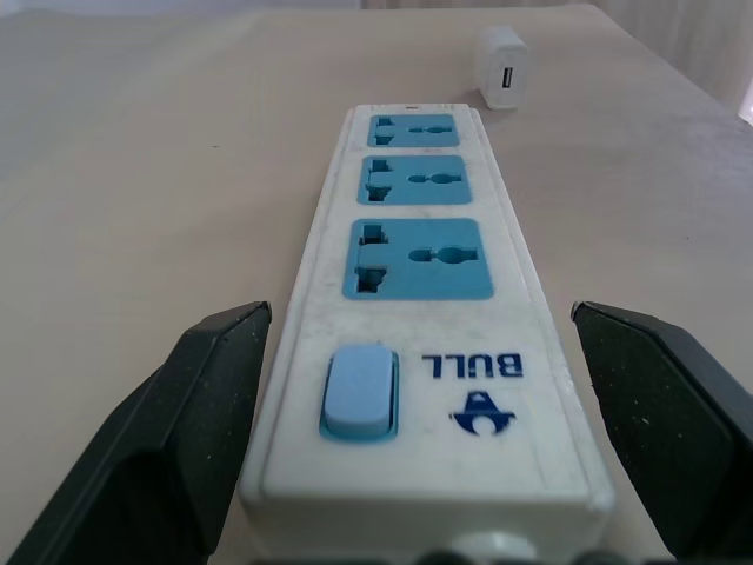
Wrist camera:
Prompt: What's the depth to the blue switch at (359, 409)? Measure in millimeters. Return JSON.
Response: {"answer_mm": 72}

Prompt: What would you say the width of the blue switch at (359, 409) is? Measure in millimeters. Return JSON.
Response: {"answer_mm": 12}

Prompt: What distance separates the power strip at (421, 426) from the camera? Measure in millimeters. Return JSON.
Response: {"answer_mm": 73}

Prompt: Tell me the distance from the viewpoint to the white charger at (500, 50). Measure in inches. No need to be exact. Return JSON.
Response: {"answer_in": 10}

